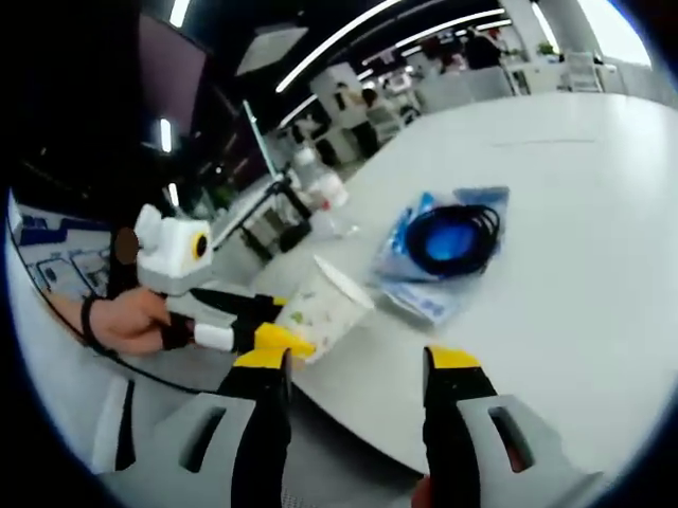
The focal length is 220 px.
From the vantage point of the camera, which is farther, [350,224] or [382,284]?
[350,224]

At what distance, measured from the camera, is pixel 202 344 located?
13.8cm

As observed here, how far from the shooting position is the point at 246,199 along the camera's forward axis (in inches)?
22.58

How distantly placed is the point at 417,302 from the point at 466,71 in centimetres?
276.1

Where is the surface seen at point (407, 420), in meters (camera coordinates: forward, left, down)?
(0.143, -0.048, 0.145)

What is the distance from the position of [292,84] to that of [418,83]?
102.87 inches

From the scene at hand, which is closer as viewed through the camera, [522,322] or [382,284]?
[522,322]

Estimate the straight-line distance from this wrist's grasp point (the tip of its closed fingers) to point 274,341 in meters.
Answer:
0.078

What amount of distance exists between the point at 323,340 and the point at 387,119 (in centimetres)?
312.0

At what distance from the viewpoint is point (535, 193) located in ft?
0.790

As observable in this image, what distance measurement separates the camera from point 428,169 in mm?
476

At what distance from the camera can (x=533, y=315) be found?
0.145 metres

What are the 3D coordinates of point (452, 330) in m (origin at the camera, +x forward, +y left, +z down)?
(0.188, -0.097, 0.079)

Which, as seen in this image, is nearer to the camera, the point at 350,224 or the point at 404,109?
the point at 350,224

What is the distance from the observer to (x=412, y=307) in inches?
8.33

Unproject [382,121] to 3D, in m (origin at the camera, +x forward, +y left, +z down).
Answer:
(2.724, -0.452, -1.746)

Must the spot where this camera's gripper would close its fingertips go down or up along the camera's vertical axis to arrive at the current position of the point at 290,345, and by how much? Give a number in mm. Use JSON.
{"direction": "down", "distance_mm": 21}

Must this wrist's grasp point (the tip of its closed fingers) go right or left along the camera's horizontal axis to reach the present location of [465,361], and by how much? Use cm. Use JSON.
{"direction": "right", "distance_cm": 3.5}

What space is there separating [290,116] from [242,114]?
14.911 feet

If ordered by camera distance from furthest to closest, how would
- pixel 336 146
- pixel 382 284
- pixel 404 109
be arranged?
pixel 336 146 → pixel 404 109 → pixel 382 284

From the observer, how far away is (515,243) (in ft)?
0.694

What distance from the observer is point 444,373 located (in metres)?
0.069

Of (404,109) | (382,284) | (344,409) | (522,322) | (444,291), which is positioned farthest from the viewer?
(404,109)

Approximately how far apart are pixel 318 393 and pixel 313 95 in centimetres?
489.7

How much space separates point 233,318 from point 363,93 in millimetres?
3124

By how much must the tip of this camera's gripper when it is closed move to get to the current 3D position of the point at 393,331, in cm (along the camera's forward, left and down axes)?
(9.6, -3.5, 3.4)

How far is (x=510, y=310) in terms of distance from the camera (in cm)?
16.5
